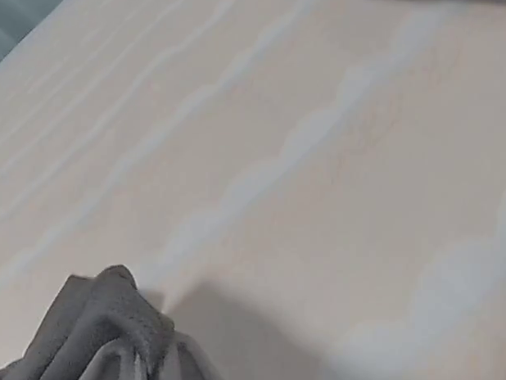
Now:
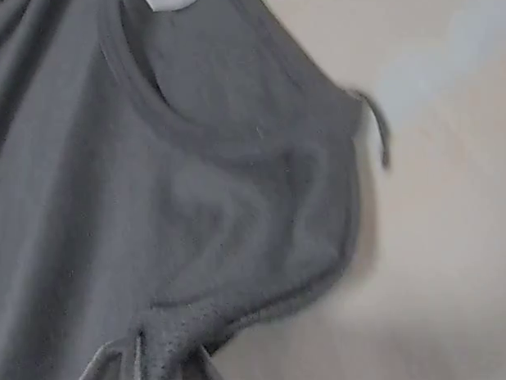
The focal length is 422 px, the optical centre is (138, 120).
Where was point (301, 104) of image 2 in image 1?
out of view
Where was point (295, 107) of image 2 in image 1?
out of view
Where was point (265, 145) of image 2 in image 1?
out of view
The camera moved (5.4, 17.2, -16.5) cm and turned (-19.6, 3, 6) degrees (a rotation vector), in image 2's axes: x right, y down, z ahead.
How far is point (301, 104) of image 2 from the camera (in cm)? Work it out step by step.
Same point in image 1: out of view, so can't triangulate
Estimated depth ≈ 11.7 cm
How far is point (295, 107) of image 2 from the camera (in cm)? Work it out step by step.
Same point in image 1: out of view, so can't triangulate
Estimated depth ≈ 11.8 cm
